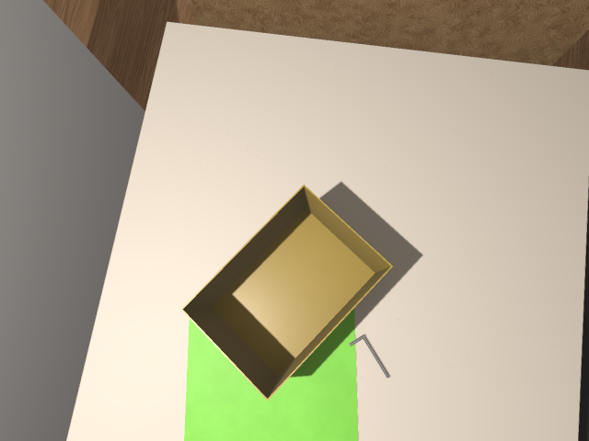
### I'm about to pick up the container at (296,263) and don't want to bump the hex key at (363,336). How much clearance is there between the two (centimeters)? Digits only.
4

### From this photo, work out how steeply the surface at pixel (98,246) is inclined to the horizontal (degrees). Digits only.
90

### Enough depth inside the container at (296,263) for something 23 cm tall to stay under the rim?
No.

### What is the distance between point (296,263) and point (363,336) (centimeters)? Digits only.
14

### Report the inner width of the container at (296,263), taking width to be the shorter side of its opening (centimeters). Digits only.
14

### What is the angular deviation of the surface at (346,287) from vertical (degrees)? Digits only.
90

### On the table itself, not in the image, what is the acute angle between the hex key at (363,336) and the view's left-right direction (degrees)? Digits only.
59

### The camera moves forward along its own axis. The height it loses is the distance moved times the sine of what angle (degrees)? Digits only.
79

